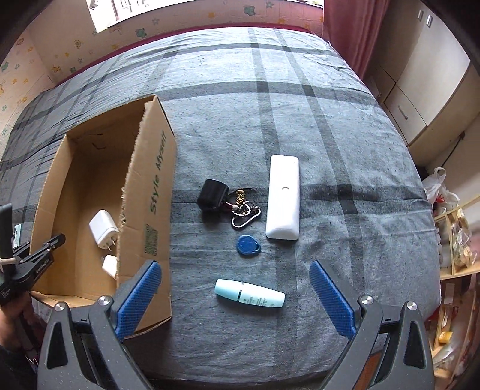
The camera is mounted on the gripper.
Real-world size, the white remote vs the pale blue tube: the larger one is the white remote.
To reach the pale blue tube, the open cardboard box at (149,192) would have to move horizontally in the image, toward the right.
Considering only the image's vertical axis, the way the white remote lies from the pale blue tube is up.
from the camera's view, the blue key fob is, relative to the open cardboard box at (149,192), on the right.
